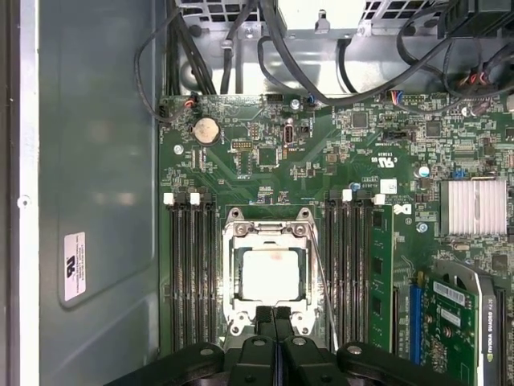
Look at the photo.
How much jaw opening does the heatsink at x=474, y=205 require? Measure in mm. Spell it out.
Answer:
Forty-eight millimetres
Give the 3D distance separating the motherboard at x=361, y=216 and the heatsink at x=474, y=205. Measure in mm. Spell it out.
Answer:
Eighty-four millimetres
